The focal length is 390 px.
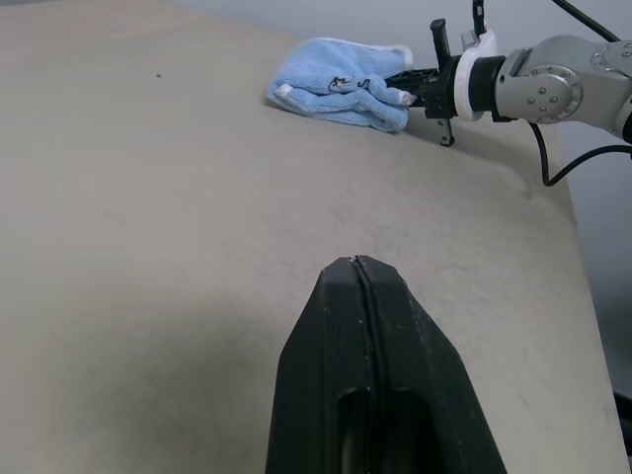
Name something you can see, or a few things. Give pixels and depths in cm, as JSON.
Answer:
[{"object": "towel", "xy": [341, 81], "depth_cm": 40.1}]

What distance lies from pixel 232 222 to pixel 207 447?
0.142 m

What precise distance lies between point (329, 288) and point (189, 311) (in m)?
0.138

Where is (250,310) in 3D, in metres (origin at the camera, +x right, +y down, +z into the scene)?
(-0.034, 0.037, 0.202)

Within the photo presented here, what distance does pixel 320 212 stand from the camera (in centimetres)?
28.2

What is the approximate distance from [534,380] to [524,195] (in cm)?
20.7

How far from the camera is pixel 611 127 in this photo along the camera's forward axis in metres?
0.304

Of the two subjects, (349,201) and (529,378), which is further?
(349,201)

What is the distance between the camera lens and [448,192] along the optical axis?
336 millimetres

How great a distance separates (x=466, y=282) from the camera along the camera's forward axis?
25.1 centimetres

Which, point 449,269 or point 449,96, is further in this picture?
point 449,96

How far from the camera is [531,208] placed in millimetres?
339

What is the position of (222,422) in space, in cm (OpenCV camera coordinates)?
(-3.7, 7.4, 15.4)

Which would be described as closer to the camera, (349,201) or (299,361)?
(299,361)

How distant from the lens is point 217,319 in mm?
194

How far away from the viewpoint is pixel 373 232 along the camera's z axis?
0.903 ft

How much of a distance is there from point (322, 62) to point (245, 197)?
227 mm

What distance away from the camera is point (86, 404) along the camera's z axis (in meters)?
0.152
